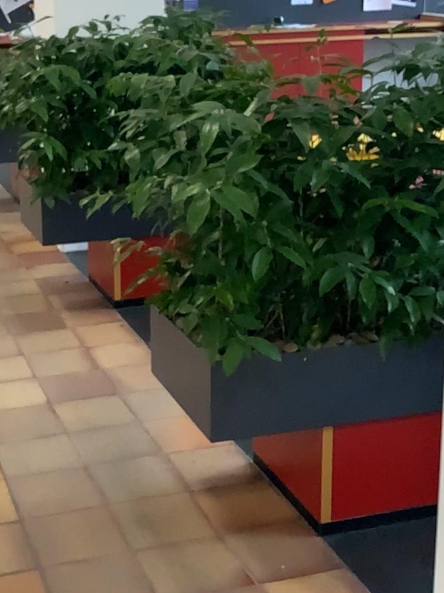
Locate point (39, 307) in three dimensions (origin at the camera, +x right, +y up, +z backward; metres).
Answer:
(-0.80, -0.05, -4.61)

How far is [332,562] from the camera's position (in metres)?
2.82

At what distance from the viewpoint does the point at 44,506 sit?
303 centimetres

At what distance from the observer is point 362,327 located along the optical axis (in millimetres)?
2881

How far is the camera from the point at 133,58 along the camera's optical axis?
305 centimetres

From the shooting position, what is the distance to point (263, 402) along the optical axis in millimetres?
2749

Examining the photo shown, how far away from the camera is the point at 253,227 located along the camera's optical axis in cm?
258

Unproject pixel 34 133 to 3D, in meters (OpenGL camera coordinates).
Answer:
(-0.81, 0.71, -4.52)

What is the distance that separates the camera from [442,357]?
2.38m

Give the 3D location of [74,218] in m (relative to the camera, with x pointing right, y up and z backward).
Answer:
(-0.66, 0.35, -4.69)

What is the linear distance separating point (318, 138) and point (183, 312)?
56 centimetres

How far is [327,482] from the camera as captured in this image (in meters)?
2.98

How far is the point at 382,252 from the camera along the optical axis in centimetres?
288
